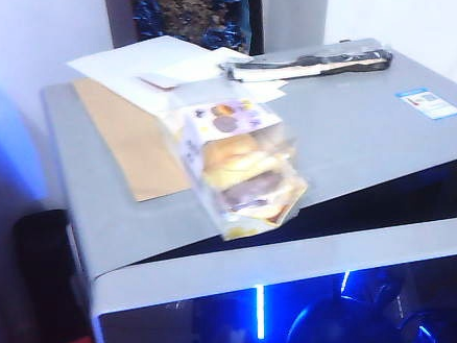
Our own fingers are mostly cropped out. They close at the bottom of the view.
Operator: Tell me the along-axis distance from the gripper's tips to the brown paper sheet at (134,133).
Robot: 31.8 cm
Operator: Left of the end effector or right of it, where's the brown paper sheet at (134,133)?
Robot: left
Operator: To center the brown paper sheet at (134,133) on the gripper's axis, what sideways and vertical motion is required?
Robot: left 13.0 cm / down 12.1 cm
